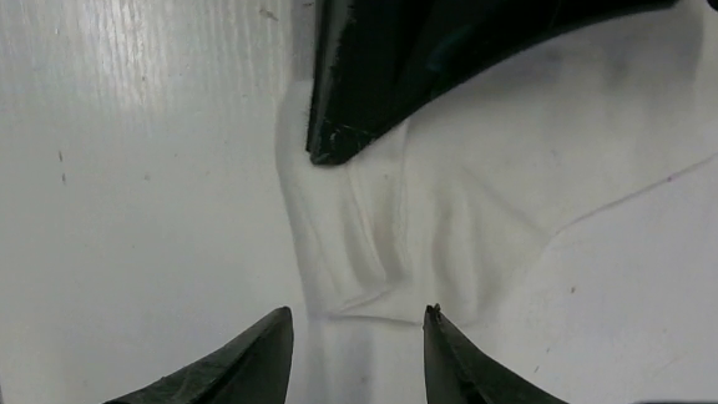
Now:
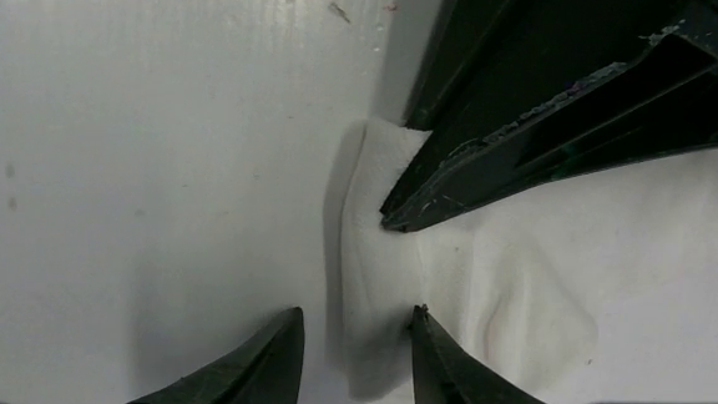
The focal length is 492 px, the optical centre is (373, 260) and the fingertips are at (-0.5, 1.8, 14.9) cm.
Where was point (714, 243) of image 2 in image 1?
[670, 153]
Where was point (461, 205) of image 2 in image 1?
[366, 132]
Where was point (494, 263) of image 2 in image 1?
[431, 188]
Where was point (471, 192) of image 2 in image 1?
[371, 119]
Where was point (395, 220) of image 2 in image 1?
[315, 153]
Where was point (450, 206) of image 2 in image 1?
[356, 134]
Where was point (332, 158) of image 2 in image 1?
[273, 121]
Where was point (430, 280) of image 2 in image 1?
[367, 205]
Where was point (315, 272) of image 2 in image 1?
[277, 209]
